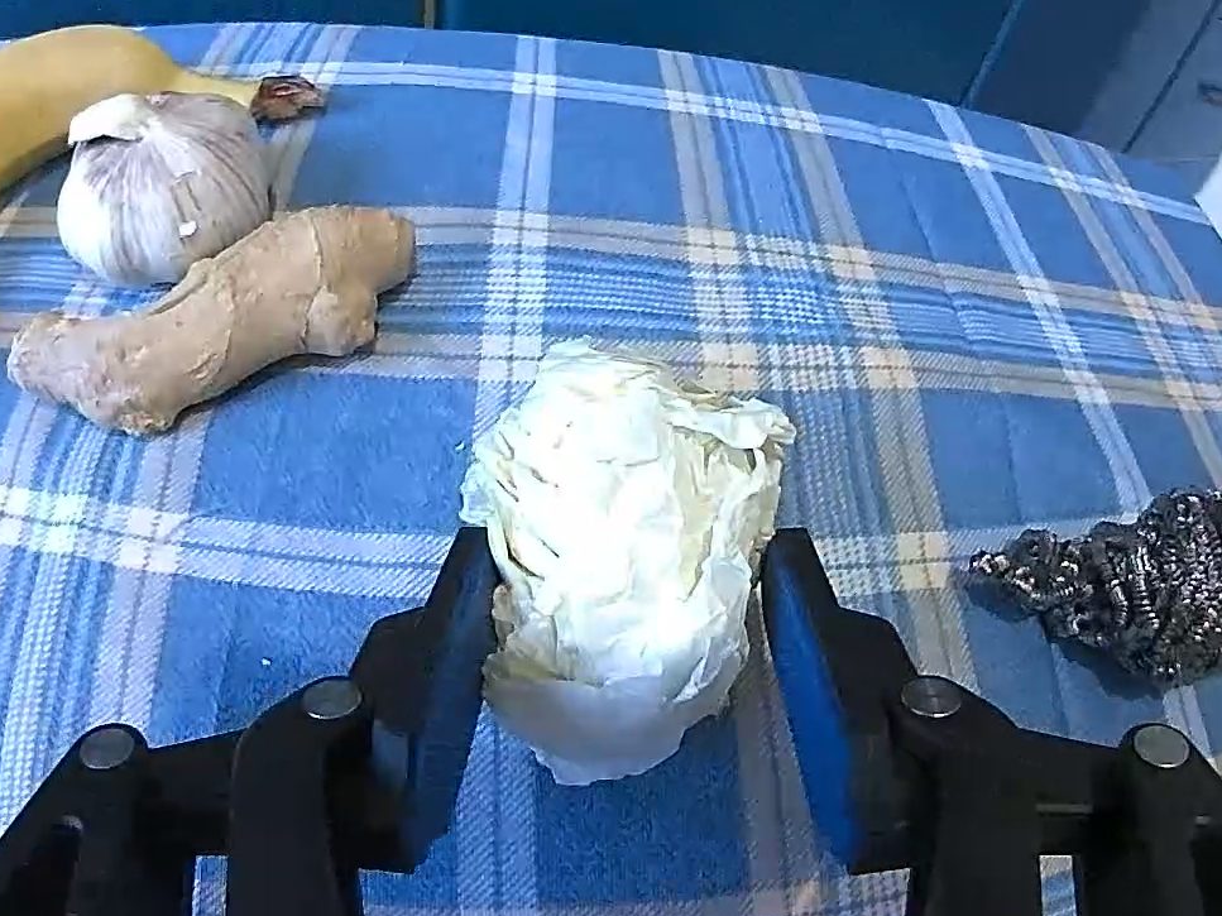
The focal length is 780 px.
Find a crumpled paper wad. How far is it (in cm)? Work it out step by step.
Position in the image: (627, 547)
Edges: (489, 544), (752, 602)
Apparent span = sqrt((752 - 489)**2 + (602 - 544)**2) = 269 px
Physical span ~ 3.7 cm
Distance = focal length * physical span / apparent span = 780 * 3.7 / 269 = 10.7 cm
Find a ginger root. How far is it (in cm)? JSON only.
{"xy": [216, 320], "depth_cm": 13.5}
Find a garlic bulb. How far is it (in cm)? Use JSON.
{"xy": [159, 193], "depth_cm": 14.0}
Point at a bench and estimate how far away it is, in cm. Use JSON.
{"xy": [911, 307], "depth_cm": 19.9}
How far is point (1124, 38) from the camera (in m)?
0.65
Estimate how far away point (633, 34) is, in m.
0.45
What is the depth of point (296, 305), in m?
0.14
